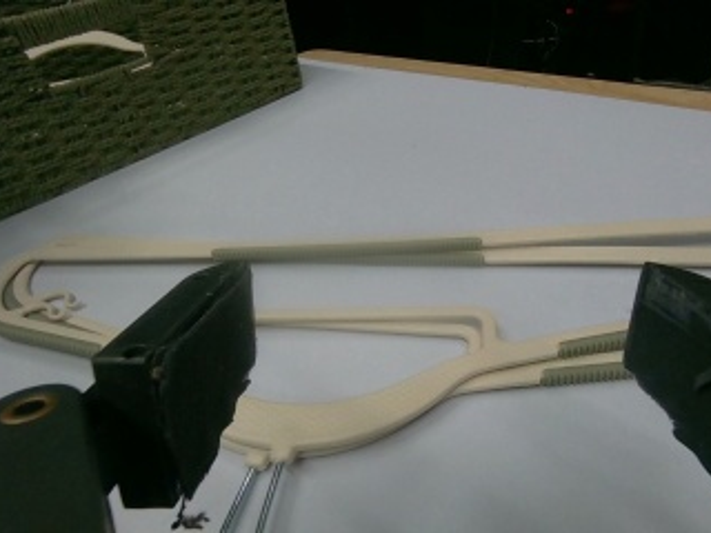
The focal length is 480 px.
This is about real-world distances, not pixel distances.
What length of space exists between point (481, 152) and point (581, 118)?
0.301ft

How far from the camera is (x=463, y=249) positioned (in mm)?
253

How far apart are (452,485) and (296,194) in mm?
228

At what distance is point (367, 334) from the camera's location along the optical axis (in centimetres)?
22.1

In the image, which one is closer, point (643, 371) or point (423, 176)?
point (643, 371)

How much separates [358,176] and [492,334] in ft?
0.57

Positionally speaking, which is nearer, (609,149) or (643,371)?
(643,371)

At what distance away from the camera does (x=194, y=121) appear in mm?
447

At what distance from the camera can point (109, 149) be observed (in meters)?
0.41

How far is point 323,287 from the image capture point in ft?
0.83

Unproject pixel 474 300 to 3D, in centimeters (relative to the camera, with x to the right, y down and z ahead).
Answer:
(5.7, 1.6, 22.6)

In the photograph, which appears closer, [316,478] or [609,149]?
[316,478]

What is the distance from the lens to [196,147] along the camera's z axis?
43.2cm

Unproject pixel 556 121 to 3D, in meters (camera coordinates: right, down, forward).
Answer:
(0.158, -0.114, 0.366)

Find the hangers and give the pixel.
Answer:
[343, 429]

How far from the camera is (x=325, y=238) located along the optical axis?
0.29 metres

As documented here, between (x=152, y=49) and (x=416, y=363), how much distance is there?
0.36m

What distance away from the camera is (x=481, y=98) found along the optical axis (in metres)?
0.42
